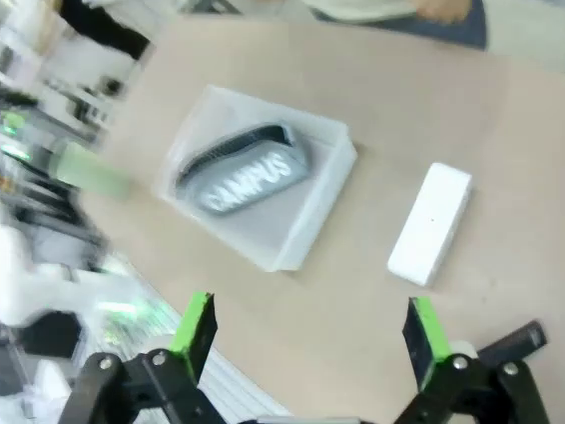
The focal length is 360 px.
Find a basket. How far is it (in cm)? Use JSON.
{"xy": [294, 234], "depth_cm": 45.7}
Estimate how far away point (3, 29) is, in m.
3.027
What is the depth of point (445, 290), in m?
0.399
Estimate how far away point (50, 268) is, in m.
0.695
